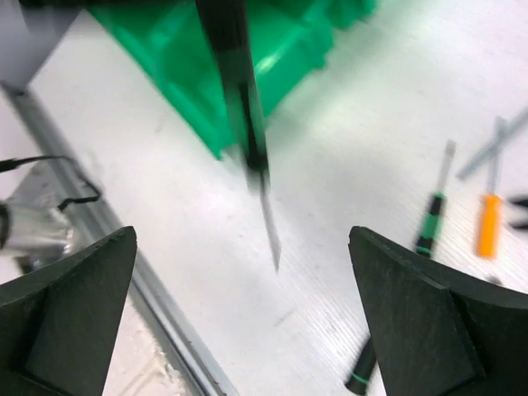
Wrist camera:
Query: Which edge of the image, right or left, is the thin black-and-green screwdriver near <431, 224> closer to than the gripper is?
Result: right
Query: Which side should I shove the yellow-handled screwdriver near <491, 201> from, right or left, so it slides out of the frame across the closer side edge?
Result: left
